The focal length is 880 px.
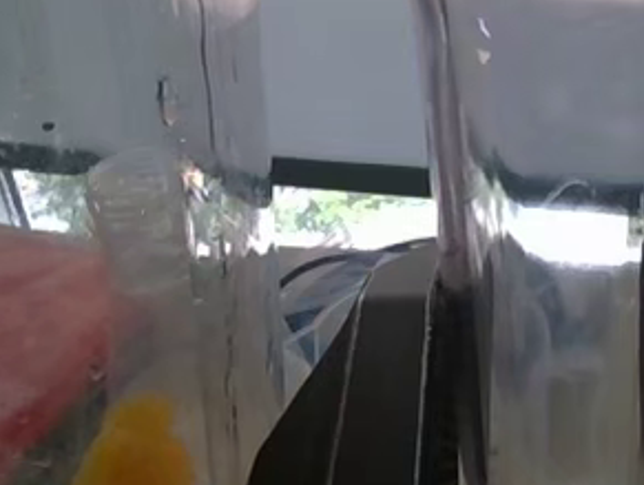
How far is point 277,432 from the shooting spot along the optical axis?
0.221ft

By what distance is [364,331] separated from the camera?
7.3 cm

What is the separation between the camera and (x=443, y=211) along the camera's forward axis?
0.08m

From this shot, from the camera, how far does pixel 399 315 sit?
74 millimetres

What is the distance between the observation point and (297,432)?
0.220ft

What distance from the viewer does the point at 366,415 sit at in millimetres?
67

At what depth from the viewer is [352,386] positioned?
0.228ft
